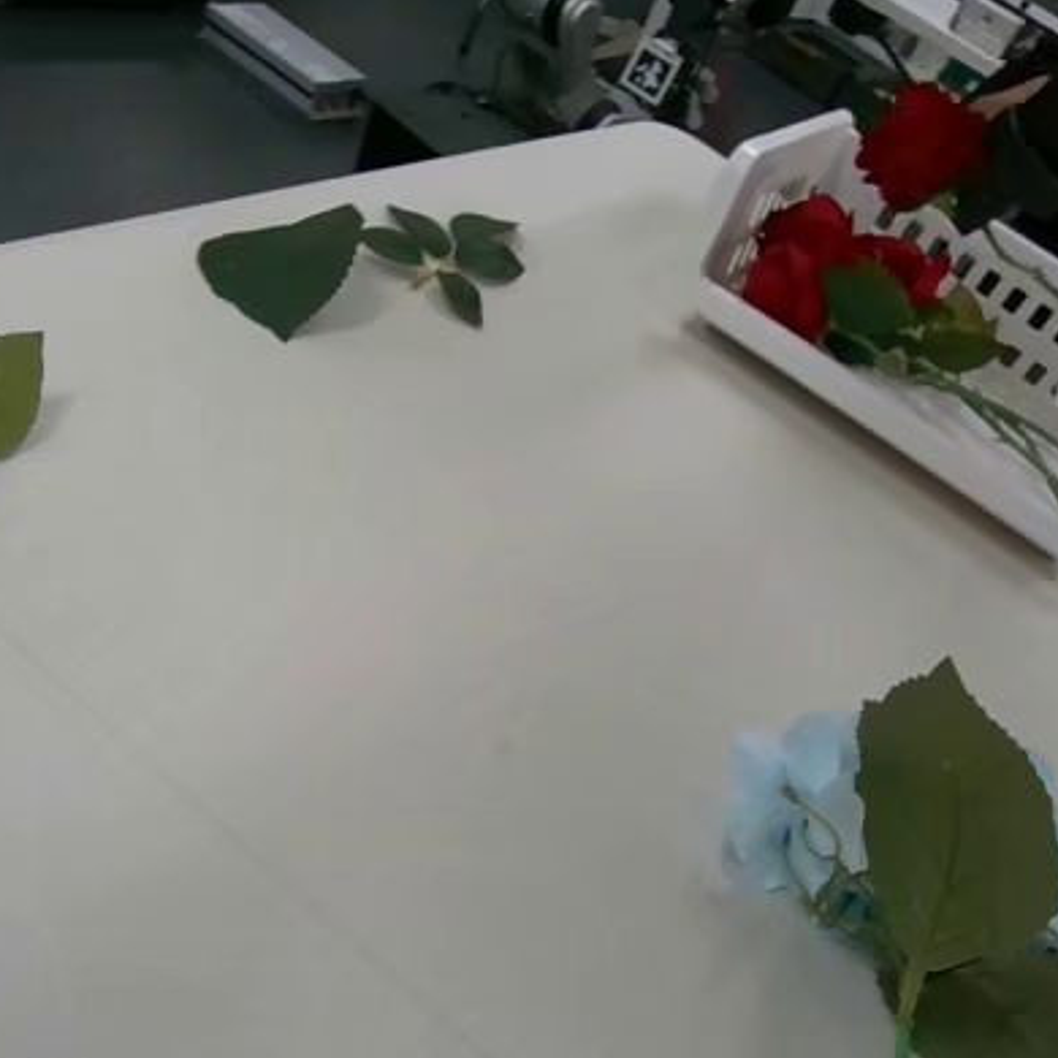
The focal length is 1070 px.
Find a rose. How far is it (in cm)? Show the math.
Position in the image: (923, 142)
Opposite edges: (890, 114), (957, 181)
Size in pixels = √((957 - 890)² + (181 - 114)²) = 95 px
Actual size ≈ 5.8 cm
Distance from the camera = focal length × actual size / size in pixels = 1070 × 5.8 / 95 = 65.3 cm
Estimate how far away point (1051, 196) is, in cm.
60.5
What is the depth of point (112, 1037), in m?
0.284
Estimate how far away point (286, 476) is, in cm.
46.9
